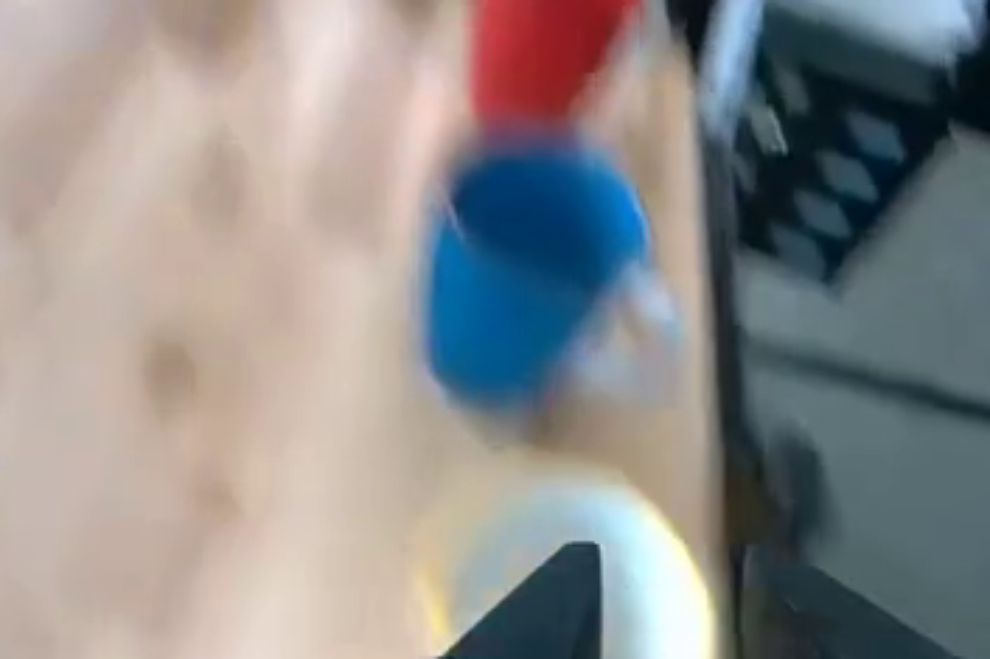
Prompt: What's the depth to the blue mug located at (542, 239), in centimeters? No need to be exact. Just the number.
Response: 40

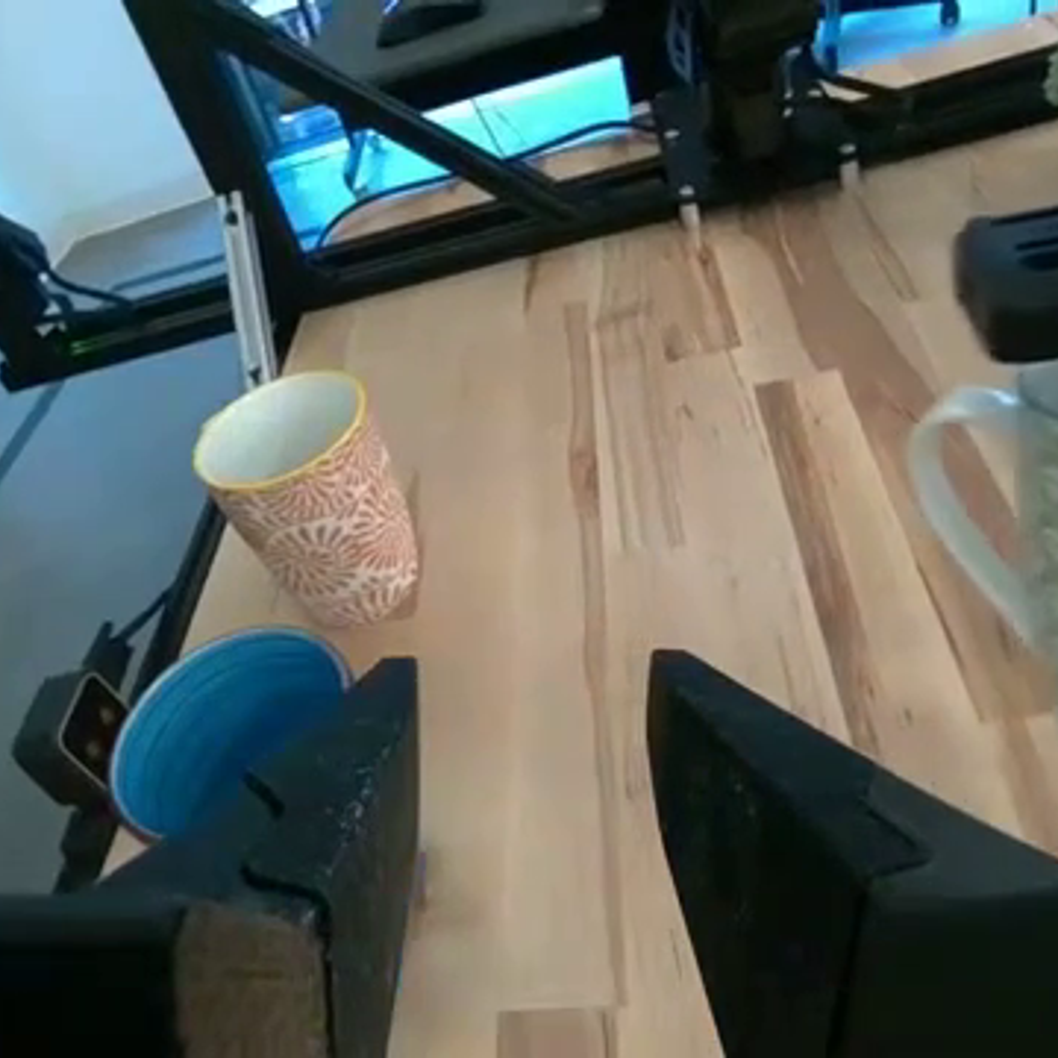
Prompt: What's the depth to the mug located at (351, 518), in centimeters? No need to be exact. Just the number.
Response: 43

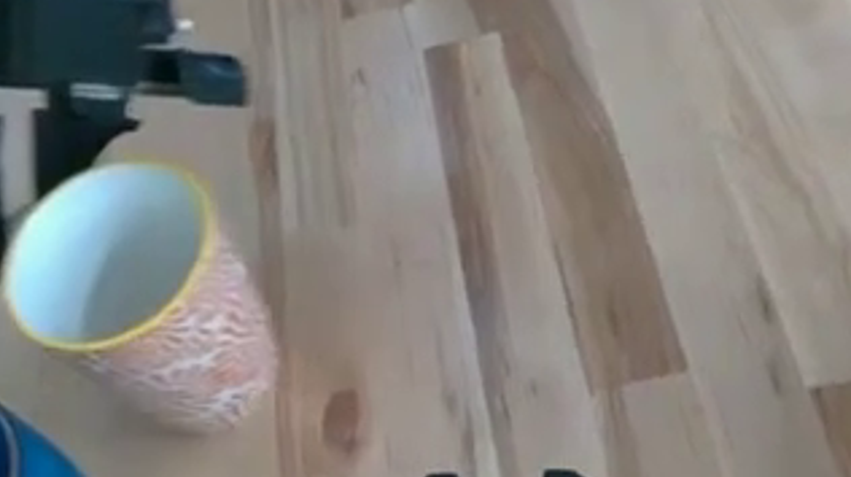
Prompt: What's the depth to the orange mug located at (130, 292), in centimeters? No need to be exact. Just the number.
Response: 37

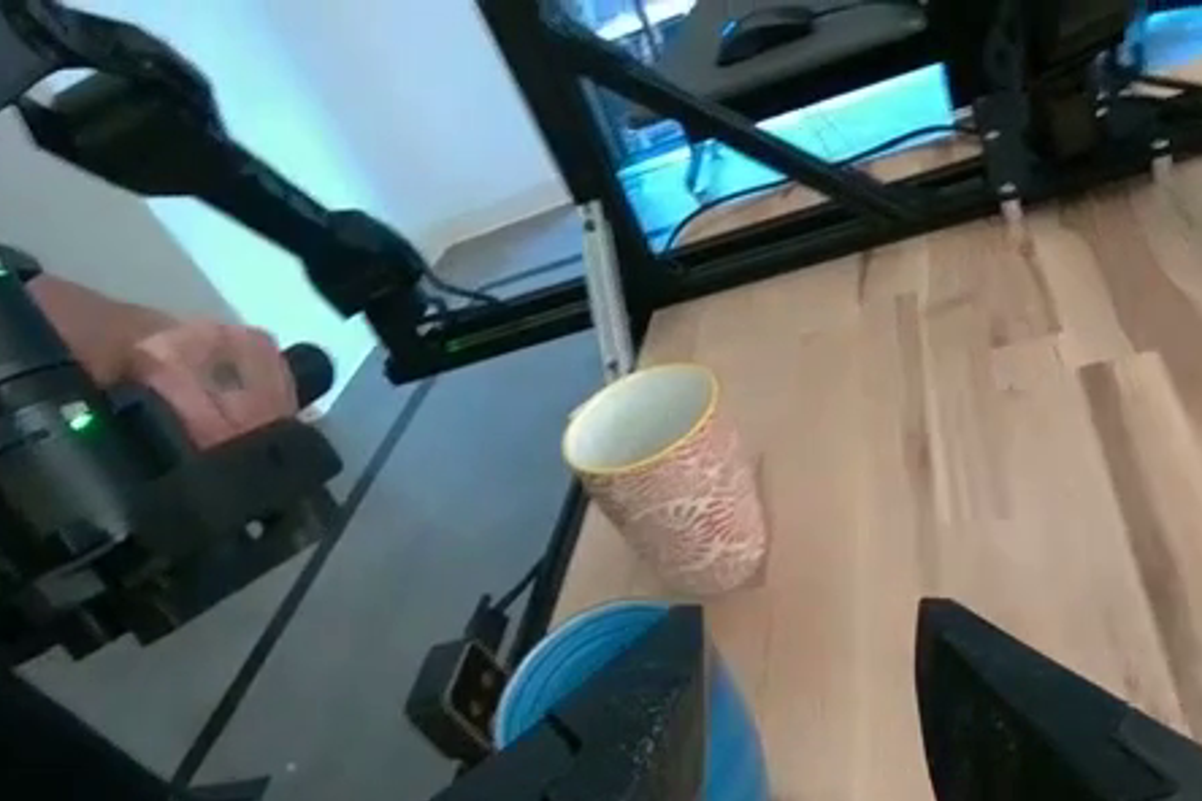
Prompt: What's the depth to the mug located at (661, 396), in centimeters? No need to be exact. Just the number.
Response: 47

